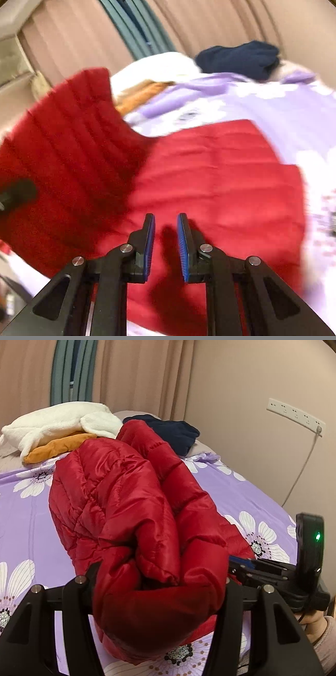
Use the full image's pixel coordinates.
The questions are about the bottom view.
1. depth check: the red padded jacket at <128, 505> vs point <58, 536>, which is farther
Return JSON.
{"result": "point <58, 536>"}
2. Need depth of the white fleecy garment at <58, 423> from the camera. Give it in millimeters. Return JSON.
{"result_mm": 419}
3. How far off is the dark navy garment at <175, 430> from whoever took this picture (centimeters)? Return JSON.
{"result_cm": 61.7}
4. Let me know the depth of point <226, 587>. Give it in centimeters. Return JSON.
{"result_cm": 7.0}
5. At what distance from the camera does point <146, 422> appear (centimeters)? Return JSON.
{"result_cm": 61.1}
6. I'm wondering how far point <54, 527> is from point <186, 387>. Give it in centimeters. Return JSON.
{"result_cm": 156.4}
